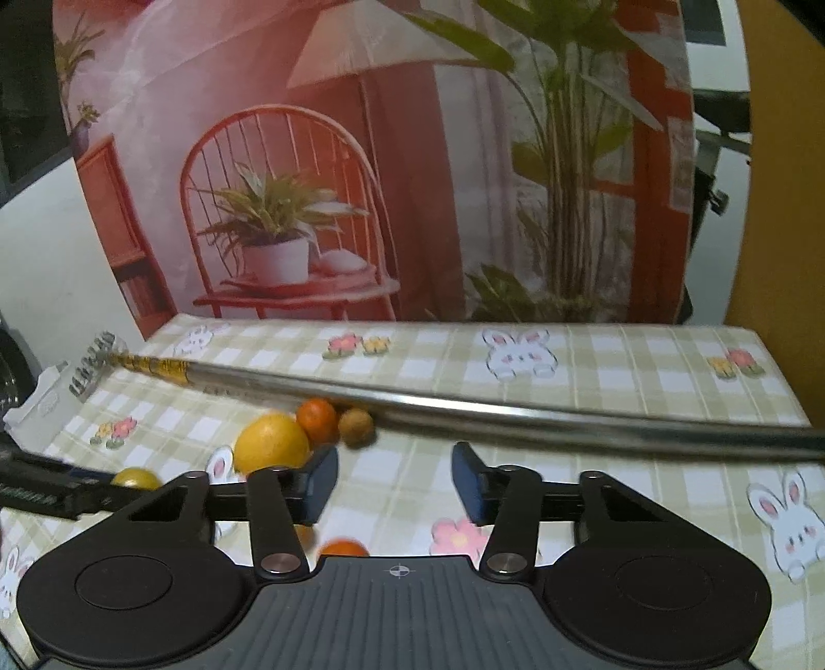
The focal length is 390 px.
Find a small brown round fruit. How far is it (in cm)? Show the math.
Position in the image: (356, 426)
Endpoints: (351, 408), (360, 445)
Size in pixels = sqrt((360 - 351)^2 + (445 - 408)^2) = 38 px
Actual size: about 3.2 cm
Depth = focal length * actual size / size in pixels = 390 * 3.2 / 38 = 32.8 cm
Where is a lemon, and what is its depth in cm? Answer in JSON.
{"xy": [270, 440], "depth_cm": 28.2}
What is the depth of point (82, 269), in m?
1.028
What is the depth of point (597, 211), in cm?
49.1
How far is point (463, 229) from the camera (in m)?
0.576
